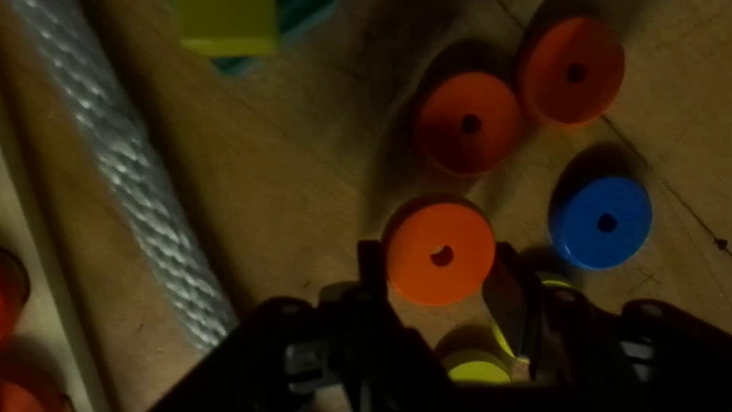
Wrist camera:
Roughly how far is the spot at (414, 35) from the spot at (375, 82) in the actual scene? 20 mm.
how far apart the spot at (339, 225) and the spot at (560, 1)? 107 mm.
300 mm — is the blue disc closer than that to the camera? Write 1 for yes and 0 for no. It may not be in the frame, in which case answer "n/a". 1
